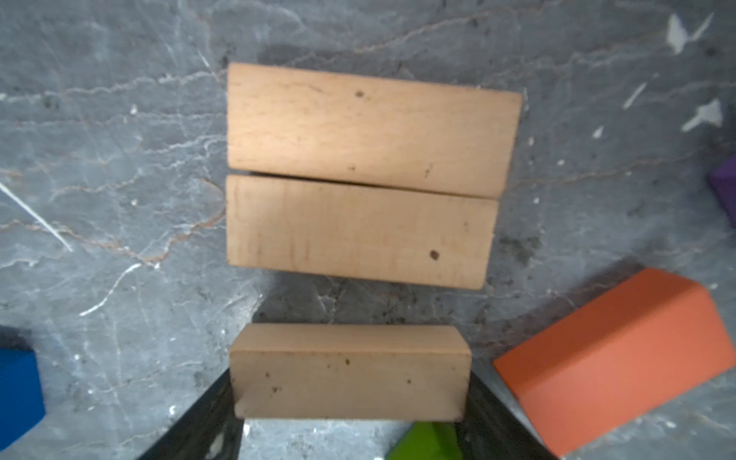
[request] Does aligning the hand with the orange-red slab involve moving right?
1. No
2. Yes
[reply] 2. Yes
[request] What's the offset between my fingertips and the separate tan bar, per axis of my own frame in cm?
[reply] 0.0 centimeters left, 1.6 centimeters up and 0.9 centimeters back
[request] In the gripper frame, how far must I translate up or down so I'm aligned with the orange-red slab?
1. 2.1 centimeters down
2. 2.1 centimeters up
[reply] 2. 2.1 centimeters up
